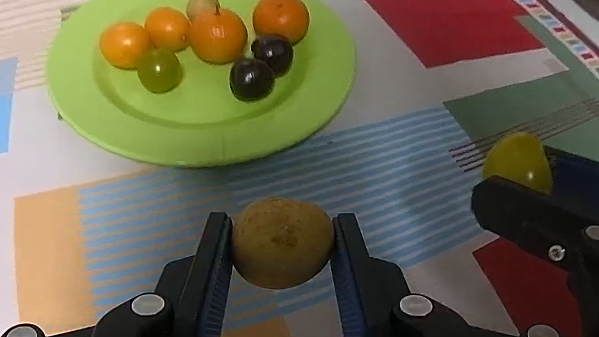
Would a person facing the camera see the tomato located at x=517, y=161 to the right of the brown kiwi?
no
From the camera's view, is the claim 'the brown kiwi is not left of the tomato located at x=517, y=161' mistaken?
yes
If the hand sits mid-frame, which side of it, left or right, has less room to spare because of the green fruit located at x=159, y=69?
left
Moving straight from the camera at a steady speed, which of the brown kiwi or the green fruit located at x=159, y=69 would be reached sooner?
the brown kiwi
